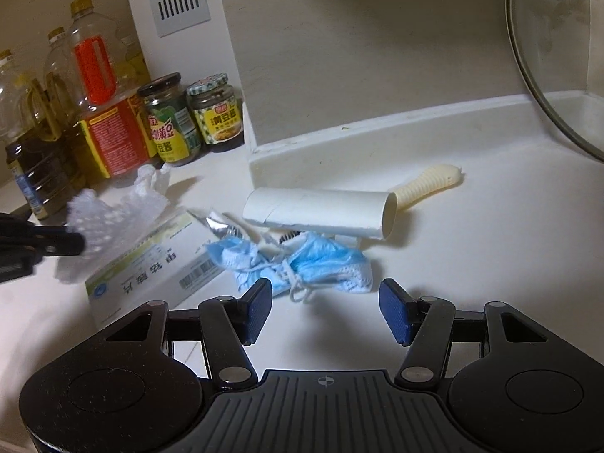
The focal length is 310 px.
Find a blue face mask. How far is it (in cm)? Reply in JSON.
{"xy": [310, 261], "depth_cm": 19.5}
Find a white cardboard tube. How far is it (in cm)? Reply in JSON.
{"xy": [364, 214], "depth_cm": 19.9}
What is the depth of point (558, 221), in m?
0.21
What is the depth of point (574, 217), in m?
0.21
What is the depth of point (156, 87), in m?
0.34
